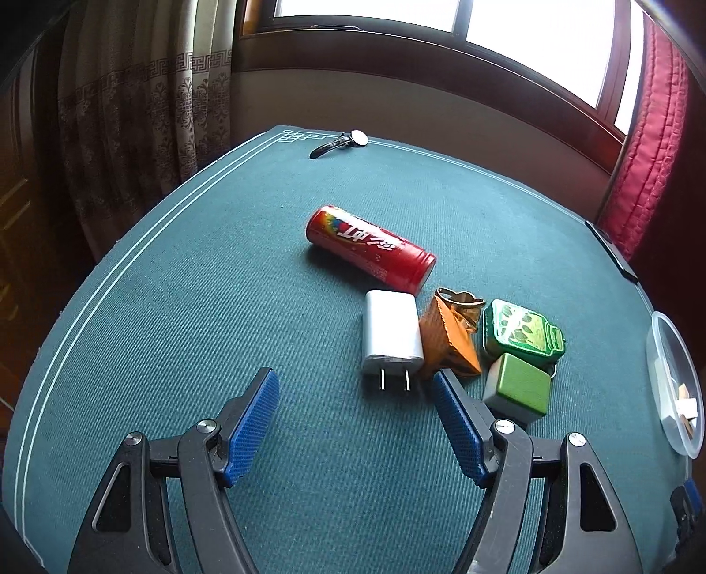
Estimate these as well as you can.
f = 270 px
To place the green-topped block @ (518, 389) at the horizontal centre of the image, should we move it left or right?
left
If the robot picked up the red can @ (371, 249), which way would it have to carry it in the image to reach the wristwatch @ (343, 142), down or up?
up
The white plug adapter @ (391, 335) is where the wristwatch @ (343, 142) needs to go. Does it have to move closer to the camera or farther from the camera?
closer
